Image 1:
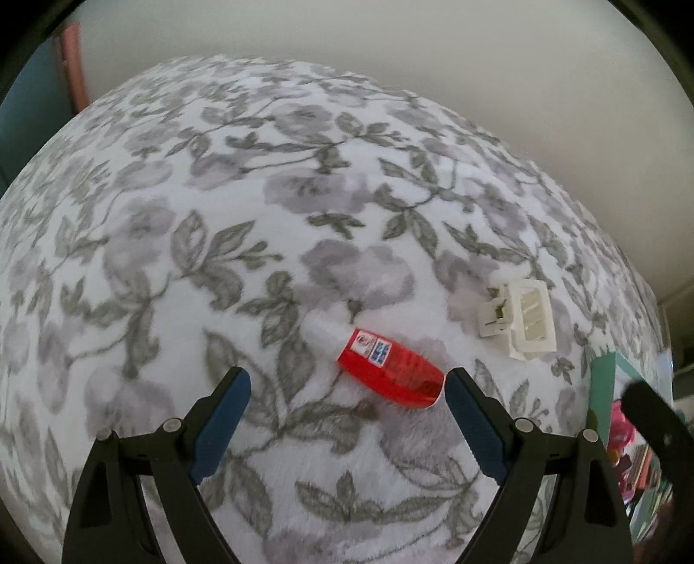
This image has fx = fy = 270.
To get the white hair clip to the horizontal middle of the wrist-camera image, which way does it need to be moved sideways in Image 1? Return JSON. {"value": "left"}
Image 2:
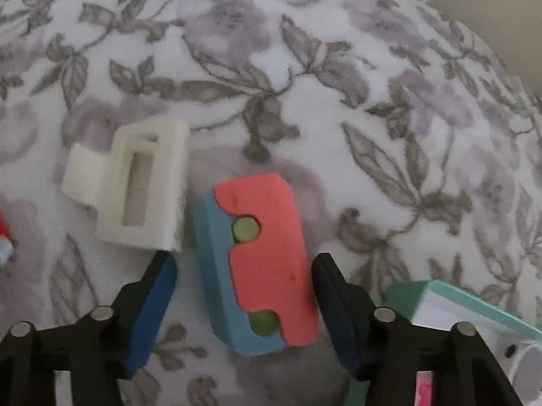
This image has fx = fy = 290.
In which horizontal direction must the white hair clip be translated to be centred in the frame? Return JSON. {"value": "right"}
